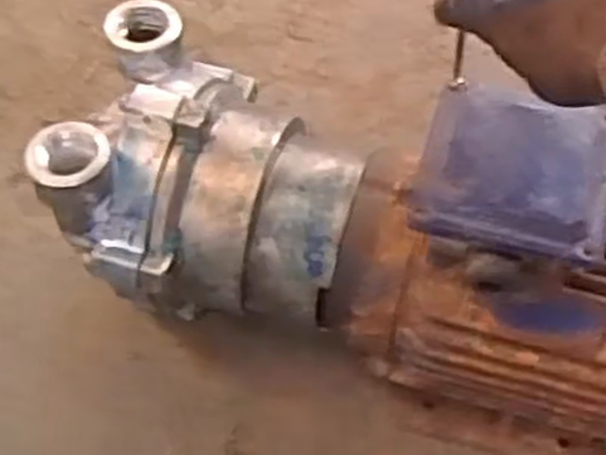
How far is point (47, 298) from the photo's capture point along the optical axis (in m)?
0.734

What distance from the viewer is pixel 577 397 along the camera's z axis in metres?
0.572

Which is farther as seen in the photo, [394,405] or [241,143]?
[394,405]

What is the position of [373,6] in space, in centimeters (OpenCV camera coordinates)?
(6.8, -21.2, 90.0)

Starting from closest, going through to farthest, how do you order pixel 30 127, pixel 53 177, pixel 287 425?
pixel 53 177 → pixel 287 425 → pixel 30 127

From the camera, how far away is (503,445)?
655 mm

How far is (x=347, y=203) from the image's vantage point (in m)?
0.594

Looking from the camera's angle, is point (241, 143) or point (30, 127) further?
point (30, 127)

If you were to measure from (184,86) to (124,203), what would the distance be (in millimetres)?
90

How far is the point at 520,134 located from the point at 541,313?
108mm

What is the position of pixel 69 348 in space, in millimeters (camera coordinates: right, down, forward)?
(-170, 89, 710)

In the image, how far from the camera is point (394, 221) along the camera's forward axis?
1.899 feet

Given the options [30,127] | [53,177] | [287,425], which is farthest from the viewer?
[30,127]

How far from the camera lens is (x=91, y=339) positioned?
71.2 centimetres

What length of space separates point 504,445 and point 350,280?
177 millimetres

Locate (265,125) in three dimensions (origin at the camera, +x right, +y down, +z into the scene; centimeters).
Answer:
(-2.4, -6.5, 60.7)

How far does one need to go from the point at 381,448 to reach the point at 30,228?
0.326m

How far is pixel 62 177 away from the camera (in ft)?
1.819

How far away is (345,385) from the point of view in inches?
27.25

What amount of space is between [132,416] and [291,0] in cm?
42.7

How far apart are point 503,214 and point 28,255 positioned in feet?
1.345

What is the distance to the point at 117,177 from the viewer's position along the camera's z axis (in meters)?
0.588

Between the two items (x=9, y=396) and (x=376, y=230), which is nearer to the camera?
(x=376, y=230)
